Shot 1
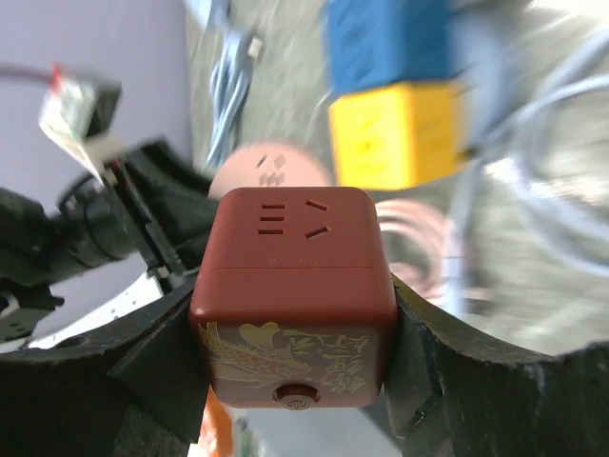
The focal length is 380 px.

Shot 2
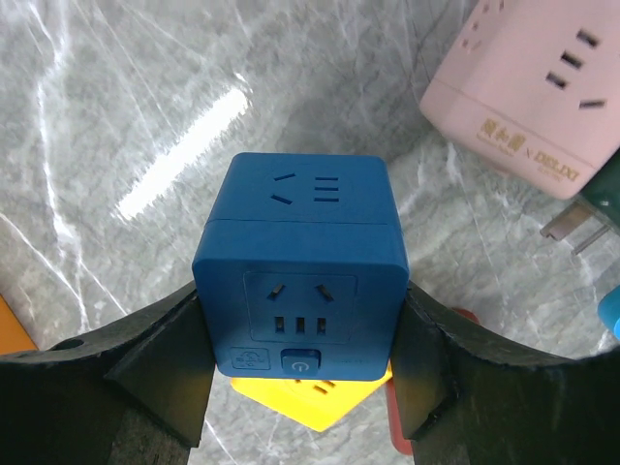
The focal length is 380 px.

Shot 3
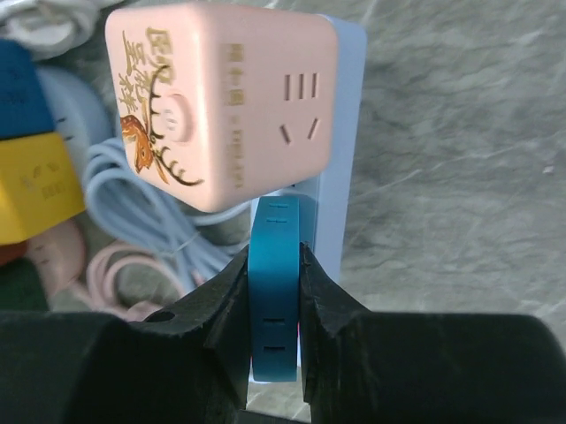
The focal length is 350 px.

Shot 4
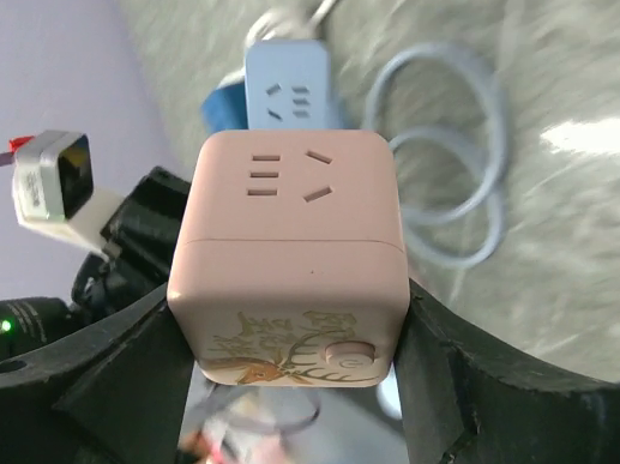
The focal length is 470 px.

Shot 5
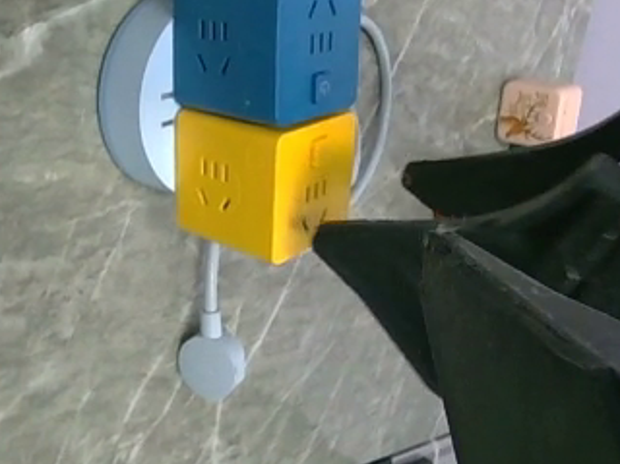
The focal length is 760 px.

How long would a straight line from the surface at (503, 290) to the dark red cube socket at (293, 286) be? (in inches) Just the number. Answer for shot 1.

9.4

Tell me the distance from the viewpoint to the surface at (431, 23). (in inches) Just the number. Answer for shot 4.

11.5

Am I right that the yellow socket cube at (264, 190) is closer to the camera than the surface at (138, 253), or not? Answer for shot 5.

yes

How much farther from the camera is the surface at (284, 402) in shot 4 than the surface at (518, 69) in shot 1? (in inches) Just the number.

26.4

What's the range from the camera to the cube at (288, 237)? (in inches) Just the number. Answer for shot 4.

4.6

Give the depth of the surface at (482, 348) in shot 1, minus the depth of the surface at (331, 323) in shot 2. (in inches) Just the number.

-1.8

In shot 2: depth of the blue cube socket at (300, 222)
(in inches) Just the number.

4.3

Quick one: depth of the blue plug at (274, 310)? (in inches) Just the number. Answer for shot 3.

4.5

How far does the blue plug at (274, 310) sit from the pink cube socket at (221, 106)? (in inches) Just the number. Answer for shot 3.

2.6

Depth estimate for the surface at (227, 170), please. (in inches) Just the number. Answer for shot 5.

12.8

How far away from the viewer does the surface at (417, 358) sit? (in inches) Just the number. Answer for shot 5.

11.4

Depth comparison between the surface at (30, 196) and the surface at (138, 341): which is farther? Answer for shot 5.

surface at (138, 341)

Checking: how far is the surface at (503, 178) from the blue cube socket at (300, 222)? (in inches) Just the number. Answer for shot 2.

5.1

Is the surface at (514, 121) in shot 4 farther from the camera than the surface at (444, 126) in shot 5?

no

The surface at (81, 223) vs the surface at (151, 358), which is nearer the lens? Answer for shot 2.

surface at (151, 358)

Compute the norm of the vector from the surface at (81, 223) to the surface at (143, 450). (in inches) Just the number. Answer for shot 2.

6.8

